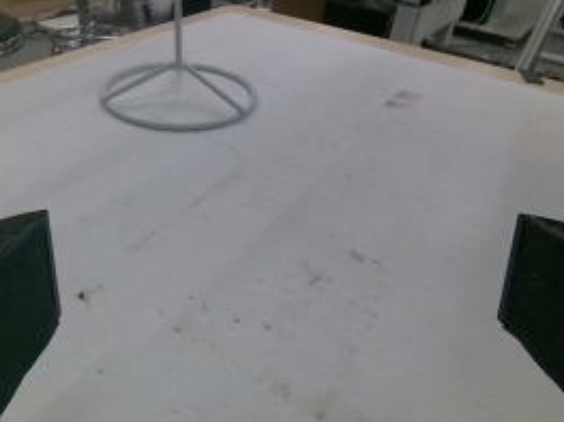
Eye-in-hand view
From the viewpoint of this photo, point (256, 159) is 33.6 cm away.
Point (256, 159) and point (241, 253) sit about 10.2 cm from each other.
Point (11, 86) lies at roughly 38.4 cm from the camera.
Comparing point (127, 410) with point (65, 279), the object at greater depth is point (65, 279).
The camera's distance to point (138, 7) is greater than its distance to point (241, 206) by 184.2 cm.
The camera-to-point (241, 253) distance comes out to 25.4 cm.
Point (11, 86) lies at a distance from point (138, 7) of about 199.5 cm.
